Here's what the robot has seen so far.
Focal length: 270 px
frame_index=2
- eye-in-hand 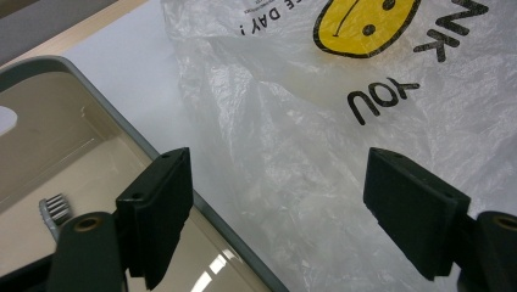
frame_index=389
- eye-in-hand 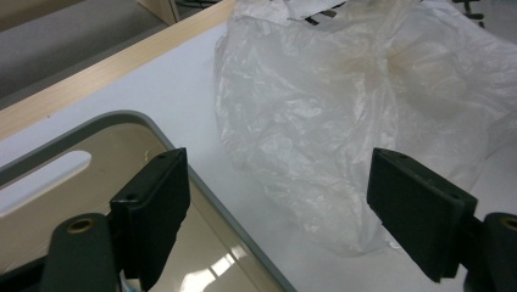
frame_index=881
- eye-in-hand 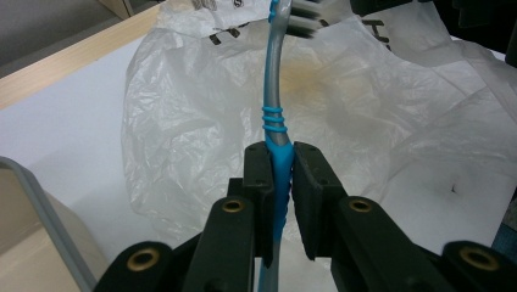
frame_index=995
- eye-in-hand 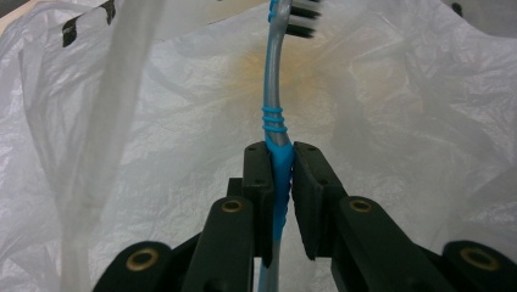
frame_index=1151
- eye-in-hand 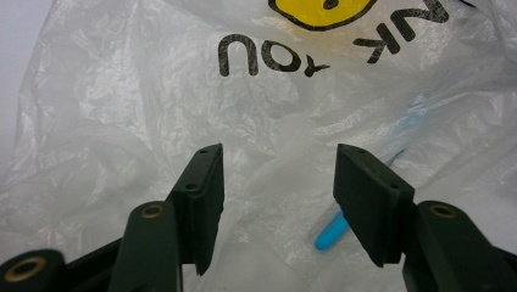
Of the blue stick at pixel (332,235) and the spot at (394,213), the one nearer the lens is the spot at (394,213).
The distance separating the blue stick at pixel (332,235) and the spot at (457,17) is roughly twenty-three centimetres.
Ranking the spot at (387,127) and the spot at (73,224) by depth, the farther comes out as the spot at (387,127).
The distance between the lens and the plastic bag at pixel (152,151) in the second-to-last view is twenty centimetres.
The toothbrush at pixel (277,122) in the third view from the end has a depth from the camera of nine centimetres.
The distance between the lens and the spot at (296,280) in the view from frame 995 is sixteen centimetres.
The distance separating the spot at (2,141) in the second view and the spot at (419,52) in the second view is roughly fifty-four centimetres.
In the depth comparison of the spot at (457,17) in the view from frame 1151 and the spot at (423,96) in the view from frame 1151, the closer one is the spot at (423,96) in the view from frame 1151.
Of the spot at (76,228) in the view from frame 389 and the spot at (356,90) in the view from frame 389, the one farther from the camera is the spot at (356,90) in the view from frame 389.
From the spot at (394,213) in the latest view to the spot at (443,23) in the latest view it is twenty-four centimetres.
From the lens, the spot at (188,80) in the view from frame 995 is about twenty-three centimetres away.
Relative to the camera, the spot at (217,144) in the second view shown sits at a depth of thirty centimetres.
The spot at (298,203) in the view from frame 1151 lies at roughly sixteen centimetres from the camera.
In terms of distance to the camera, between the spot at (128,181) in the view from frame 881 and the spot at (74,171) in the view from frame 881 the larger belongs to the spot at (74,171) in the view from frame 881.
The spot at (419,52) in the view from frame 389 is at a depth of thirty-five centimetres.
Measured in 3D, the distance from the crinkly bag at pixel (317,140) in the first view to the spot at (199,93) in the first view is thirteen centimetres.
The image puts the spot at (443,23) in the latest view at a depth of twenty-three centimetres.
